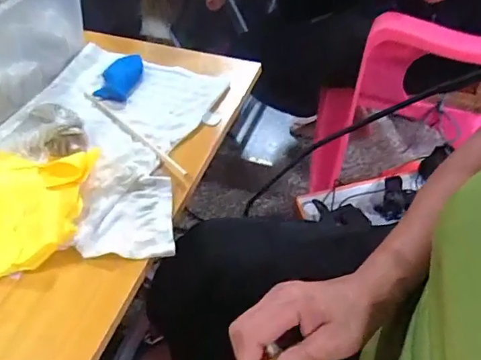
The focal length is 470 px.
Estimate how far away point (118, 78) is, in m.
0.657
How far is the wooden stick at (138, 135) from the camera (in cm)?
59.9
